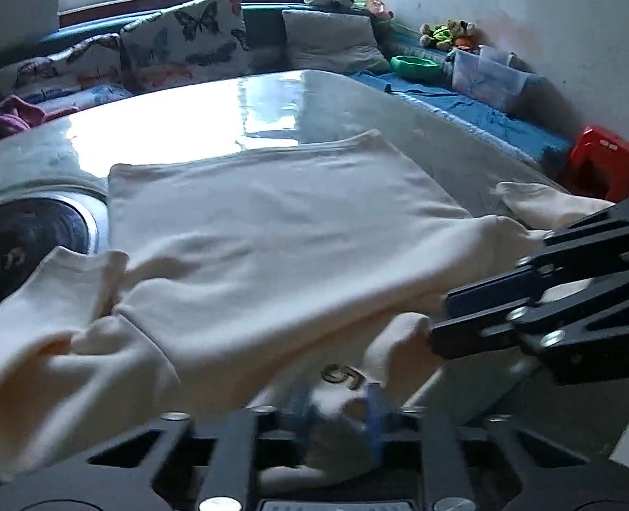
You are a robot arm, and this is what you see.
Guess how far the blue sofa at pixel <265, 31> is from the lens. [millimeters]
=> I'd estimate 1906 millimeters.
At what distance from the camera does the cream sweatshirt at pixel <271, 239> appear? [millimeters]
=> Depth: 281 millimeters.
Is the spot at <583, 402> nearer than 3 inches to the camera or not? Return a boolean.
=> false
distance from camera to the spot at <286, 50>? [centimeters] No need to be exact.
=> Approximately 201 centimeters.
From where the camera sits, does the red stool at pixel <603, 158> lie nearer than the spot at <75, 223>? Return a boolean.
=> false
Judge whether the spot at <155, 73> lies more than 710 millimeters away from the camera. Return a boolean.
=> true
